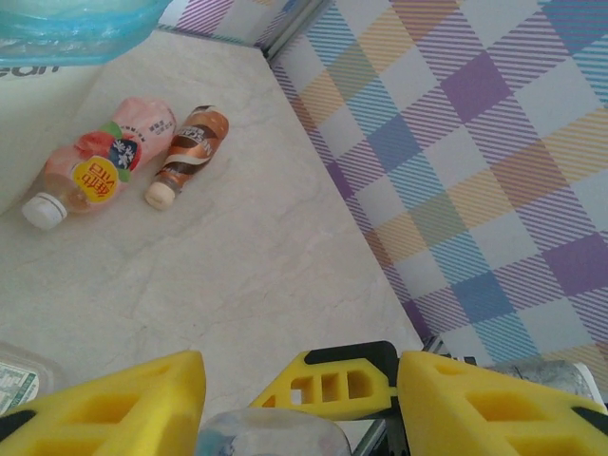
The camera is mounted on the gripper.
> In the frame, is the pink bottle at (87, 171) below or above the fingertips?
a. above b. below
a.
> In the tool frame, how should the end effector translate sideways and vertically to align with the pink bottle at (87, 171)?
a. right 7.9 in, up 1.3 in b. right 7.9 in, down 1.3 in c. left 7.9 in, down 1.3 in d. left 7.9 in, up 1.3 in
c.
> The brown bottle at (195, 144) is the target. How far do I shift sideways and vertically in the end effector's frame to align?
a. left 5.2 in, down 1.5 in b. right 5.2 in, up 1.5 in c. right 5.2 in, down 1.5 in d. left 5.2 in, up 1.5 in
a.
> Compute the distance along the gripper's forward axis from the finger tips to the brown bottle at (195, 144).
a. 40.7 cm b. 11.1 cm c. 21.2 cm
a.
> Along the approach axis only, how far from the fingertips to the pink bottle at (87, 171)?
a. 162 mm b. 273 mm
b.
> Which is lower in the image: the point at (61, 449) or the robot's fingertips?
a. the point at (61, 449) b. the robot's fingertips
a.
